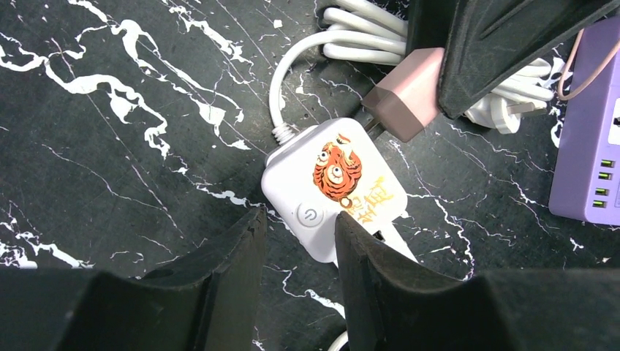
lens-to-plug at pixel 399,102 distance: 6.0 in
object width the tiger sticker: 0.9 in
